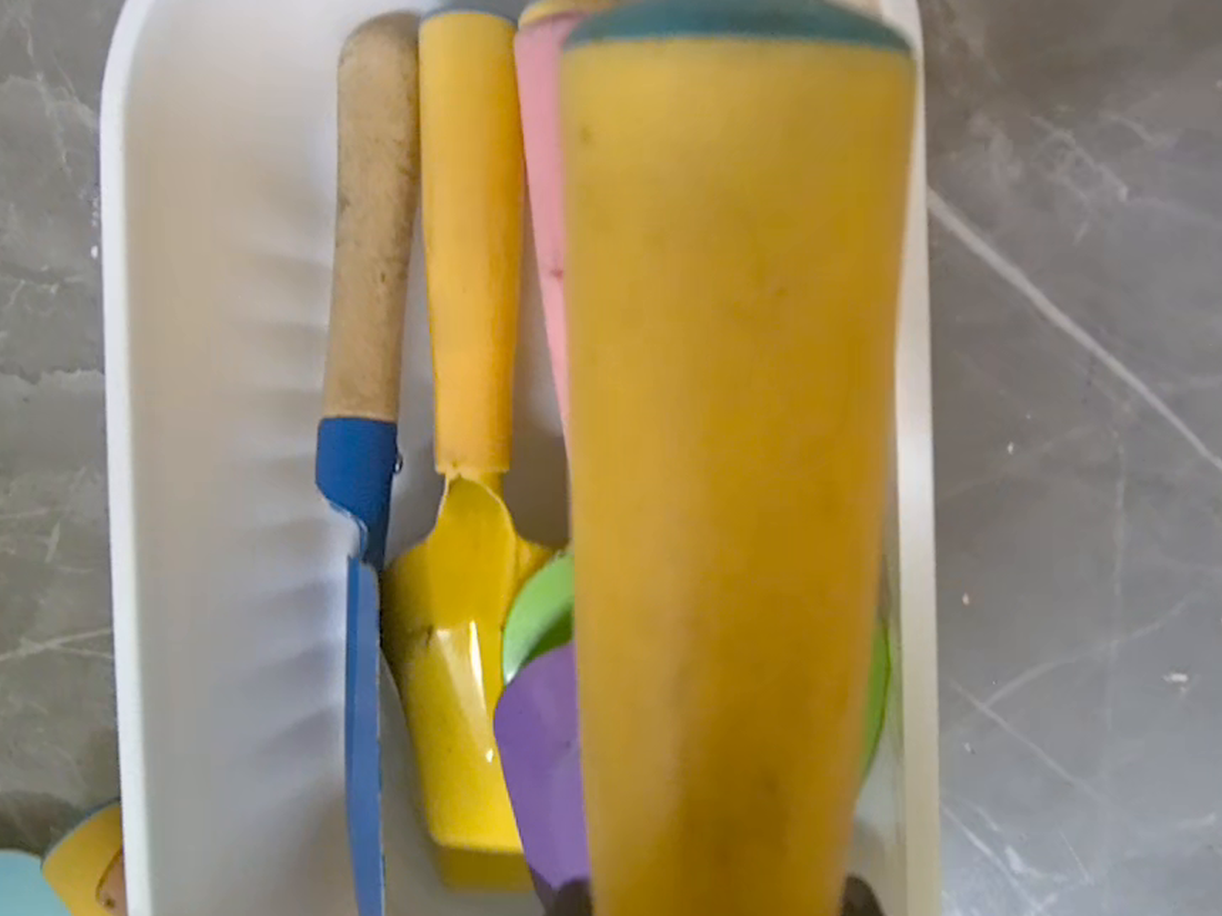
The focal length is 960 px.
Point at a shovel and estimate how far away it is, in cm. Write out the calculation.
Pixel: (453, 582)
Endpoints: (447, 881), (500, 15)
Apparent size = sqrt((500 - 447)**2 + (881 - 15)**2) = 868 px
Physical size ~ 19.9 cm
Depth = focal length * physical size / apparent size = 960 * 19.9 / 868 = 22.0 cm
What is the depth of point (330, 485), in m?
0.22
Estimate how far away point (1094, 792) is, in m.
0.22
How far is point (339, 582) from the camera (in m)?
0.25
